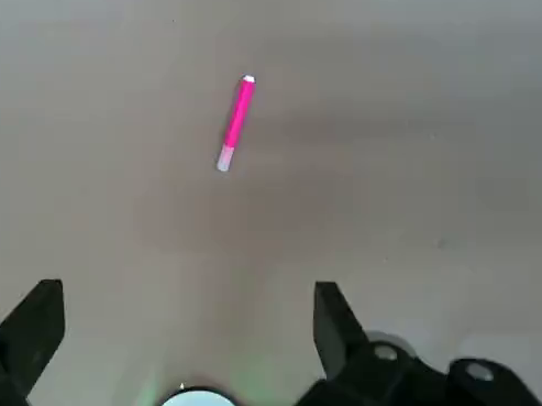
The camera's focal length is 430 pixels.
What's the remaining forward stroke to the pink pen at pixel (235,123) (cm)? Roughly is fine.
41 centimeters
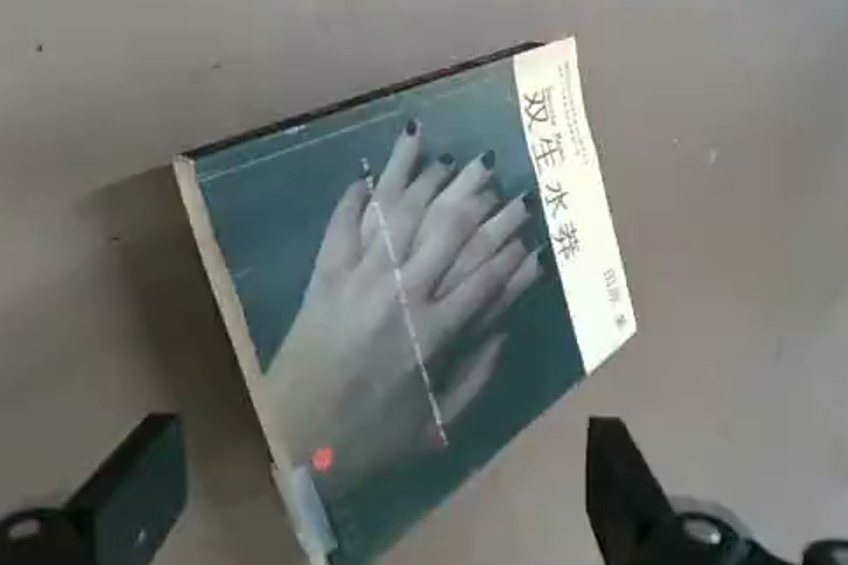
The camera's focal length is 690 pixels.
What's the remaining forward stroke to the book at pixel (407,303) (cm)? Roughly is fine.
11 centimeters
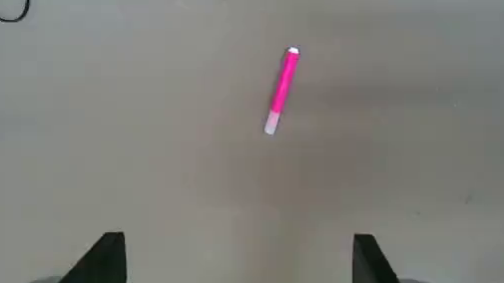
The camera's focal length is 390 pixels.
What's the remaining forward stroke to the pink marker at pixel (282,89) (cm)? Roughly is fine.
41 centimeters
